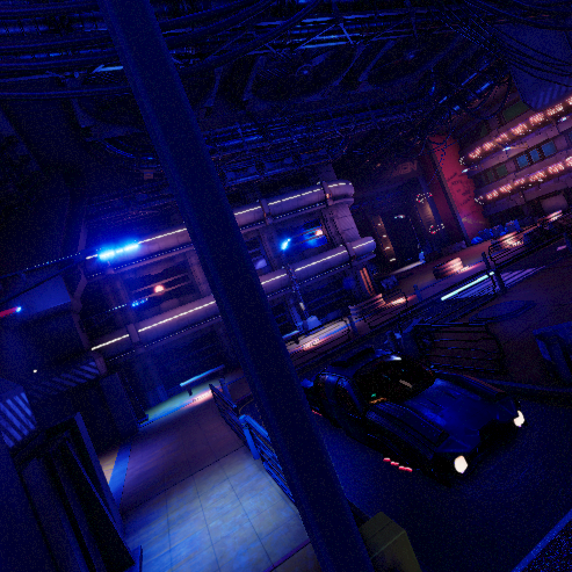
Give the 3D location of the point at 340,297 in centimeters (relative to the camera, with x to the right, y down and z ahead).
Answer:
(400, 79, 2670)

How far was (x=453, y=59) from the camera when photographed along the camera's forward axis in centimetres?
2199

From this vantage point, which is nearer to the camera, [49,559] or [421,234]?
[49,559]

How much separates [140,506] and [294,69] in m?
15.7

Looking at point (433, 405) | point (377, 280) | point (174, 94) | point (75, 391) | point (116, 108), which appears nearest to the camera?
point (174, 94)

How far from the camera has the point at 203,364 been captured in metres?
23.2

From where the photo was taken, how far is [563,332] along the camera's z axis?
23.7 ft

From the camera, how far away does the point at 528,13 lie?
12.6 meters

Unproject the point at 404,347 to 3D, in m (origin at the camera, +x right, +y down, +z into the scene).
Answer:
(3.81, 1.95, 11.78)

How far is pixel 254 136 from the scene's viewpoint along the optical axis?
1723 centimetres

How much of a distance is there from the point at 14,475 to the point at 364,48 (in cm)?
1701

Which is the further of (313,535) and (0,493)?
(0,493)

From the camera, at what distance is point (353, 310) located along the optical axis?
23.0 meters

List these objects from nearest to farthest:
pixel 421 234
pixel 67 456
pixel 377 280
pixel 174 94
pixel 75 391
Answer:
pixel 174 94
pixel 67 456
pixel 75 391
pixel 377 280
pixel 421 234

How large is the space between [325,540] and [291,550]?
16.3 feet

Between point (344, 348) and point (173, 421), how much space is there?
8079 mm

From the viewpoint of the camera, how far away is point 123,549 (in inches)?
267

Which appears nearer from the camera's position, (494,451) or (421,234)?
(494,451)

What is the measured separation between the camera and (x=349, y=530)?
1.67 m

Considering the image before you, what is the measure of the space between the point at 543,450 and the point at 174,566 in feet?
20.8

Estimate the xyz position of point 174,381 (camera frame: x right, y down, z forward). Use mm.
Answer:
(-6539, 5592, 22517)

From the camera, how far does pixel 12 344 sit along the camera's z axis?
18.3 metres

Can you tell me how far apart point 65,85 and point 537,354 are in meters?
14.7
